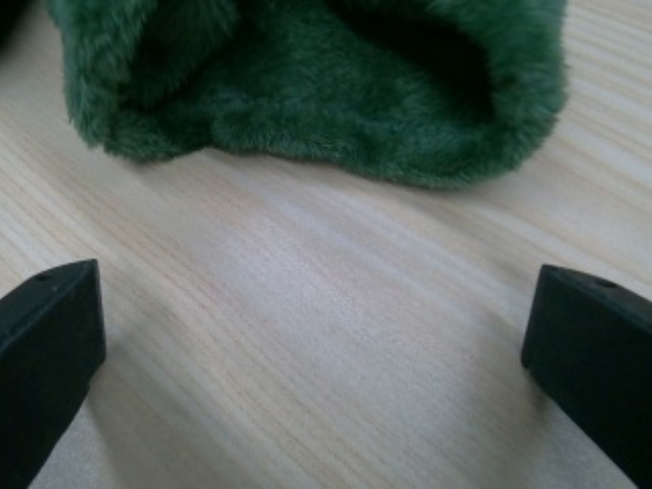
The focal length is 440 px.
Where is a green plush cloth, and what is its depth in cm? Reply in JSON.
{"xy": [402, 88], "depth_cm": 12.0}
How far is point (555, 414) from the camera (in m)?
0.092
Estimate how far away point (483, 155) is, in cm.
10.7
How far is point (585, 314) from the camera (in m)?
0.070
